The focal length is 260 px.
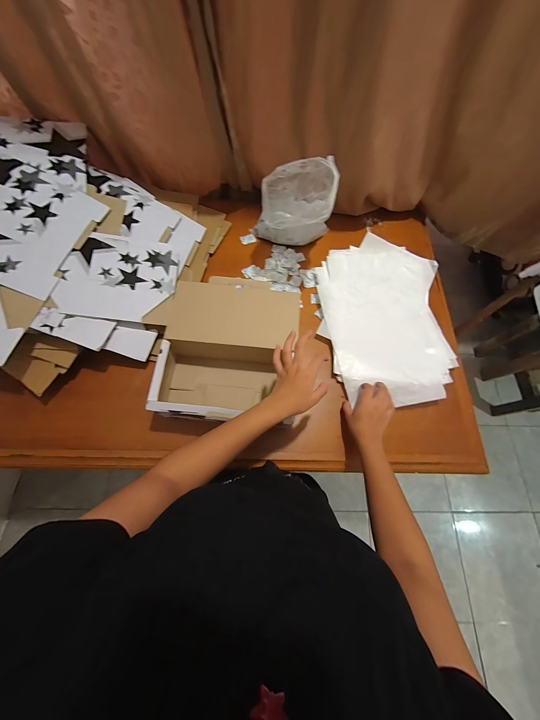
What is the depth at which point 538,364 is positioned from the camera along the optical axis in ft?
3.84

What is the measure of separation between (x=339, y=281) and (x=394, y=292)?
5.84 inches

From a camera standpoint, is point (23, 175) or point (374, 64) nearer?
point (374, 64)

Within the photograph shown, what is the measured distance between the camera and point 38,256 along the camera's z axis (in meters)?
0.54

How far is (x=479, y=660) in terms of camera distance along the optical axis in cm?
105.1

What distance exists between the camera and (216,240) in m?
0.74

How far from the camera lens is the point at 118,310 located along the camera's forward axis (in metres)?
0.57

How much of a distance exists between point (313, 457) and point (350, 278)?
0.47 m

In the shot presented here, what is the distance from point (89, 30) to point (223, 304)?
0.54m

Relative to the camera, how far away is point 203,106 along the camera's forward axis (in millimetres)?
576

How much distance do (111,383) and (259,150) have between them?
68.4 cm

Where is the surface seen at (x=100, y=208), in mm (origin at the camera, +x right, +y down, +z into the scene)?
(-405, -362, 618)

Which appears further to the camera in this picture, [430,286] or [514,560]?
[514,560]

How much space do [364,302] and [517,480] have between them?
4.635 ft

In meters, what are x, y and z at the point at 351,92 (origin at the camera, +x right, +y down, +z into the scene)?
(0.158, -0.521, 0.504)

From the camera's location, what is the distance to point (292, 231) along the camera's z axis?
2.270 ft

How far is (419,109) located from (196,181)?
58.3cm

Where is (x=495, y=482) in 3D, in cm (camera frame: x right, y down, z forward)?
(112.5, 61.0, 129.4)

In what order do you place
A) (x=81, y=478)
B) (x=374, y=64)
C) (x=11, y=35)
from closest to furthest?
1. (x=374, y=64)
2. (x=11, y=35)
3. (x=81, y=478)

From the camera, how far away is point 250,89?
53.5 cm

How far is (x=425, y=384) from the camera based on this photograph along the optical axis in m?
0.59

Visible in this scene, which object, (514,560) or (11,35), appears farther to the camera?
(514,560)

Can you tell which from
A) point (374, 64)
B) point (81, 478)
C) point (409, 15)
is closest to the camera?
point (409, 15)
